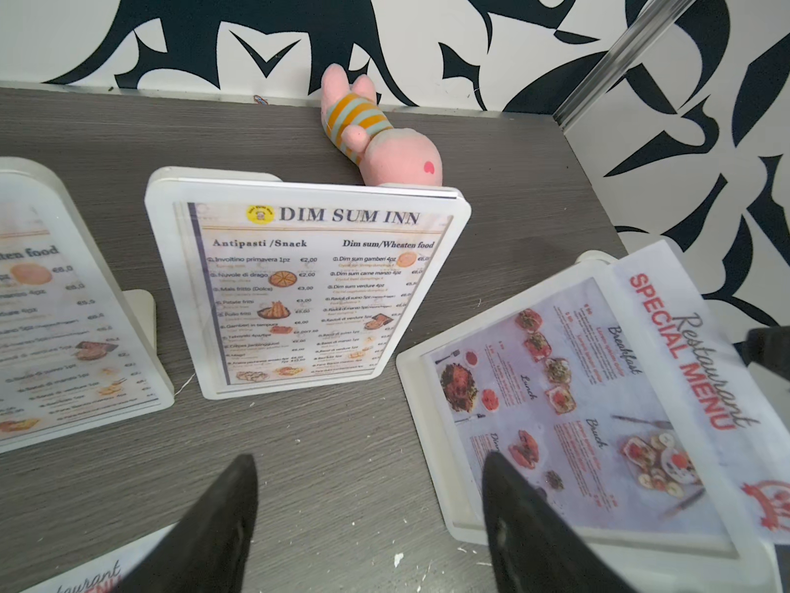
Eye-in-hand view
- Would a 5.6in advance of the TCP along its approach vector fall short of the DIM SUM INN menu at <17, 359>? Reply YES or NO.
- NO.
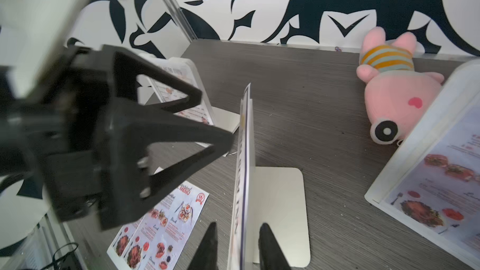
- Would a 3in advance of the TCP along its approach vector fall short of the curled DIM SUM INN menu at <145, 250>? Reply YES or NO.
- YES.
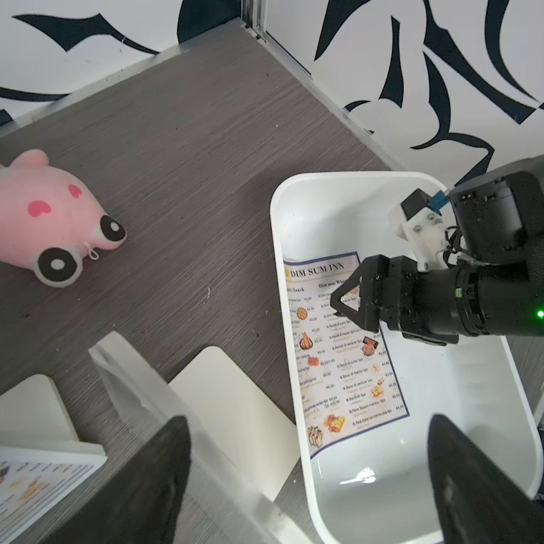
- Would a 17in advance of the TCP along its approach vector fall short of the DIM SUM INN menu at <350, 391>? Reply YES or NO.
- NO.
